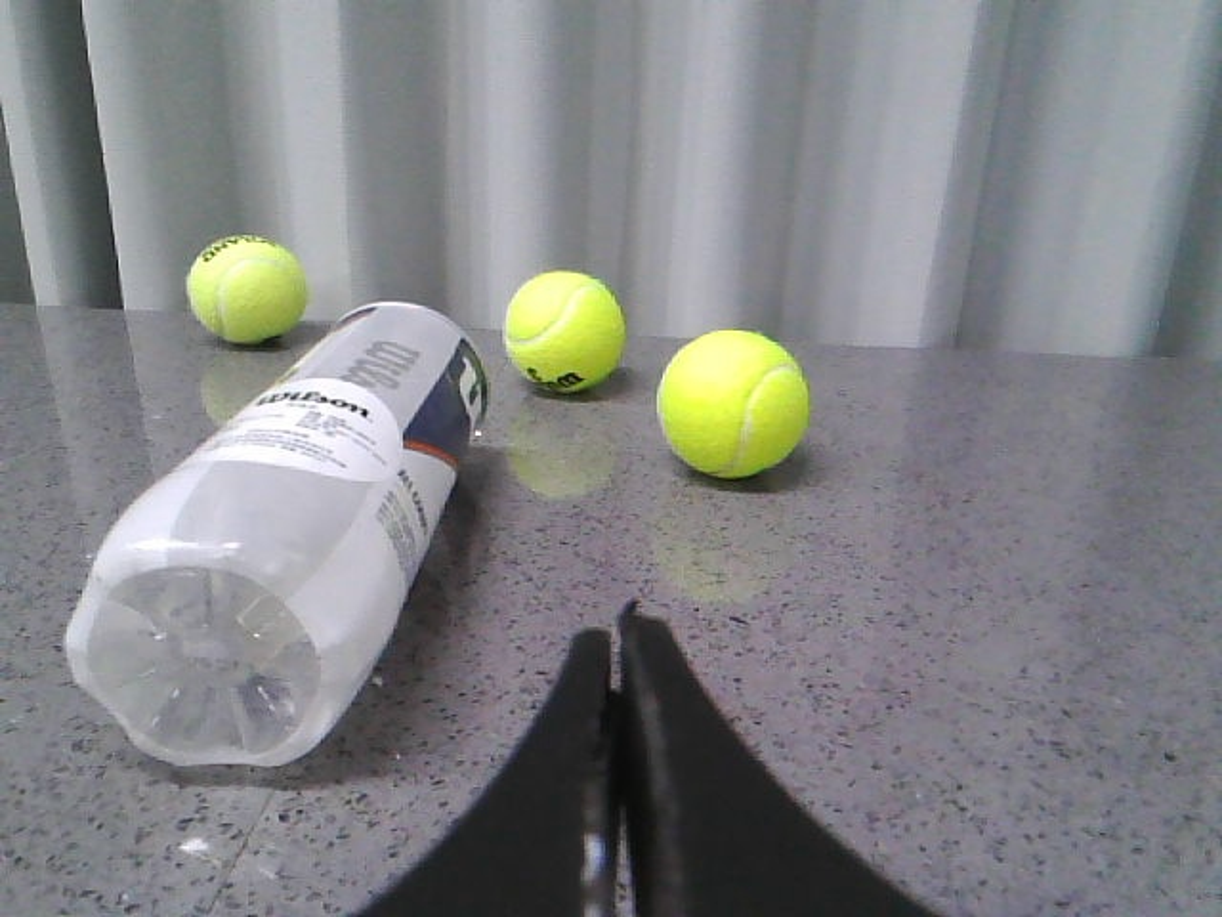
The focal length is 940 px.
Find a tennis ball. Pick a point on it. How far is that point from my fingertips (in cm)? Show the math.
Where the fingertips would meet: at (629, 694), depth ~ 11.7 cm
Tennis ball: at (732, 390), depth ~ 39.6 cm
Ahead = object depth - fingertip depth = 39.6 - 11.7 = 27.9 cm
Right of the fingertips ~ 5.1 cm
Down from the fingertips ~ -5.1 cm
Distance = sqrt(ahead**2 + right**2 + down**2) = sqrt(27.9**2 + 5.1**2 + (-5.1)**2) = 28.8 cm
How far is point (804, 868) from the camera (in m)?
0.066
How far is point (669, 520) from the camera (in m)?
0.381
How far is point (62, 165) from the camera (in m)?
0.648
